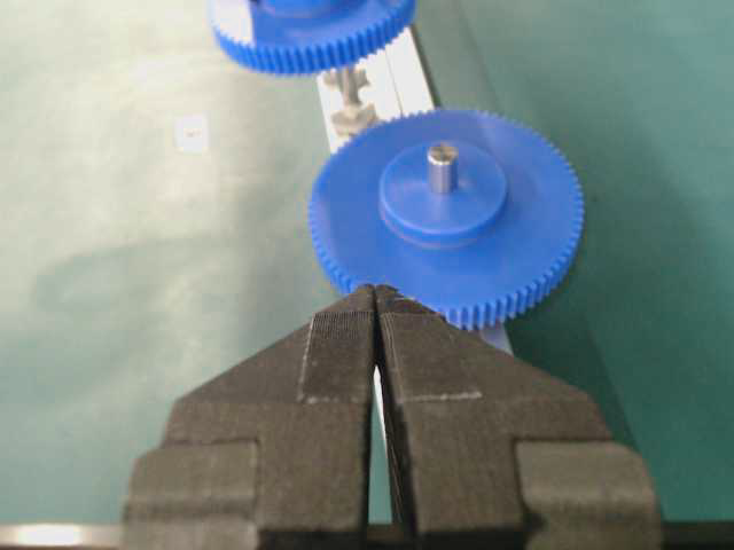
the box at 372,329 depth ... box not found
point 478,190 / the grey pin at 440,165 distance ... 0.9 inches
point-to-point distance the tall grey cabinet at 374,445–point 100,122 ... not in frame
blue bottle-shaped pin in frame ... no
